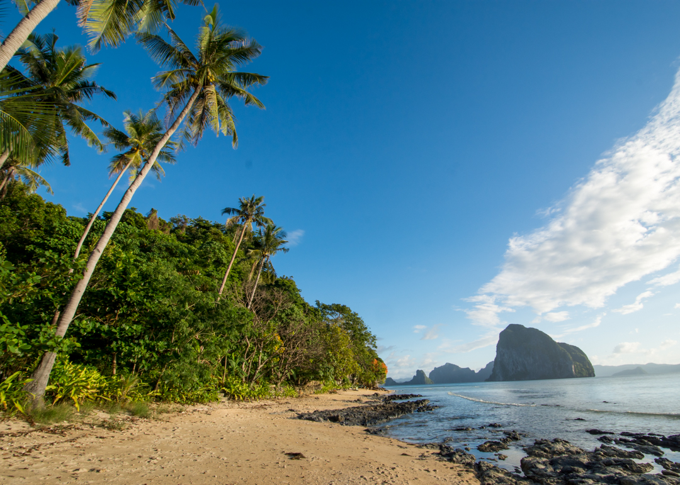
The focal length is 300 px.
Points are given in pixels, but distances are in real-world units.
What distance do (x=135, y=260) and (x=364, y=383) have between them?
45721 millimetres

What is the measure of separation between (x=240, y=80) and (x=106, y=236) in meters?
8.58

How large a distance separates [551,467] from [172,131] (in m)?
15.5

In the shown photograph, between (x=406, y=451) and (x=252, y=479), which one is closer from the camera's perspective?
(x=252, y=479)

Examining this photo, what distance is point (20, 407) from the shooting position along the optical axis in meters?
6.56

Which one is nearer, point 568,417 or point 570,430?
point 570,430

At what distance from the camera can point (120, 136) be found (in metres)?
16.1

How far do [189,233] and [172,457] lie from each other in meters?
41.6

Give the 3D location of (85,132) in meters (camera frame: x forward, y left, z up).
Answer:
(14.04, 11.98, 5.18)

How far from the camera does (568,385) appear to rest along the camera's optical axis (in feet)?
198

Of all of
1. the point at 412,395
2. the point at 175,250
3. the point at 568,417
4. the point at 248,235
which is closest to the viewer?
the point at 568,417

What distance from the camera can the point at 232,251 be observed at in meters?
33.9

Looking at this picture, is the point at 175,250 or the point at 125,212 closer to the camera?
the point at 175,250

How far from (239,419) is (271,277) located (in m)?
19.7

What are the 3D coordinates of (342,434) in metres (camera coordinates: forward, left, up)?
(10.64, -0.08, -6.85)

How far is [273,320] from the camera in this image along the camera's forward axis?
899 inches

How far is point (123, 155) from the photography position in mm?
16250

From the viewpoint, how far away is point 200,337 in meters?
12.5

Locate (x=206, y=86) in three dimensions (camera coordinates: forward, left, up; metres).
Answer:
(11.59, 5.17, 6.06)

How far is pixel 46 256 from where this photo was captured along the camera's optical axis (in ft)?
27.5

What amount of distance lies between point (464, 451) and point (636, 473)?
4088 millimetres

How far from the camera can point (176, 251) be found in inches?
970

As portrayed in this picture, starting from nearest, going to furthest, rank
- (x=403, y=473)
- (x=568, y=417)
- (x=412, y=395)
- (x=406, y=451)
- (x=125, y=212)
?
(x=403, y=473), (x=406, y=451), (x=568, y=417), (x=125, y=212), (x=412, y=395)
